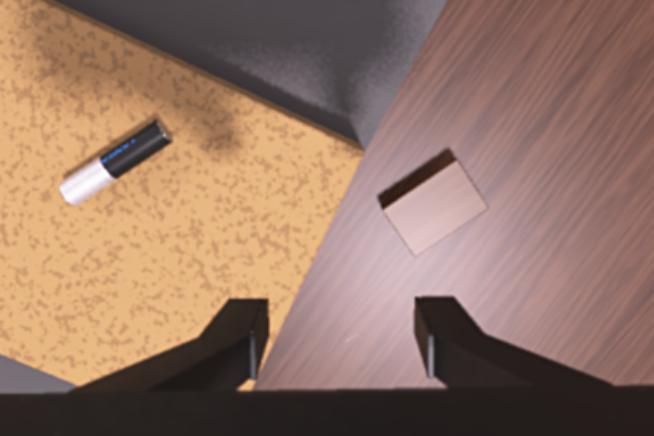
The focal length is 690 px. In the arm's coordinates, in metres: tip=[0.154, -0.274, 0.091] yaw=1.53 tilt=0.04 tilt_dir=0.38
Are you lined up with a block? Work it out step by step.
Block: at (434, 206)
Spot straight below the gripper: (335, 211)
Error right in the image ≈ 0.041 m
Error up in the image ≈ 0.004 m
Image right, in the arm's axes = (cos(yaw), sin(yaw)) = (cos(1.53), sin(1.53)) = (0.041, 0.999)
Image up, in the arm's axes = (-sin(yaw), cos(yaw)) = (-0.999, 0.041)
Move = error right × image right + error up × image up = 0.041 × (0.041, 0.999) + 0.004 × (-0.999, 0.041) = (-0.002, 0.041) m
Goal = tip + move = (0.154, -0.274) + (-0.002, 0.041) = (0.152, -0.233) m
Length of the move = √((-0.002)² + 0.041²) = 0.041 m
Lined up (within 0.02 m)? 0.041 ≥ 0.02, so no
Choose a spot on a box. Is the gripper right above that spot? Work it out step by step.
Box: at (134, 240)
Spot straight below the gripper: (335, 211)
Error right in the image ≈ -0.079 m
Error up in the image ≈ -0.004 m
Image right, in the arm's axes = (cos(yaw), sin(yaw)) = (cos(1.53), sin(1.53)) = (0.041, 0.999)
Image up, in the arm's axes = (-sin(yaw), cos(yaw)) = (-0.999, 0.041)
Move = error right × image right + error up × image up = -0.079 × (0.041, 0.999) + (-0.004) × (-0.999, 0.041) = (0.001, -0.079) m
Goal = tip + move = (0.154, -0.274) + (0.001, -0.079) = (0.155, -0.353) m
Length of the move = √(0.001² + (-0.079)²) = 0.079 m
Lined up (within 0.02 m)? 0.079 ≥ 0.02, so no
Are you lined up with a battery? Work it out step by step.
Battery: at (116, 162)
Spot straight below the gripper: (335, 211)
Error right in the image ≈ -0.080 m
Error up in the image ≈ 0.028 m
Image right, in the arm's axes = (cos(yaw), sin(yaw)) = (cos(1.53), sin(1.53)) = (0.041, 0.999)
Image up, in the arm's axes = (-sin(yaw), cos(yaw)) = (-0.999, 0.041)
Move = error right × image right + error up × image up = -0.080 × (0.041, 0.999) + 0.028 × (-0.999, 0.041) = (-0.031, -0.079) m
Goal = tip + move = (0.154, -0.274) + (-0.031, -0.079) = (0.123, -0.353) m
Length of the move = √((-0.031)² + (-0.079)²) = 0.085 m
Lined up (within 0.02 m)? 0.085 ≥ 0.02, so no
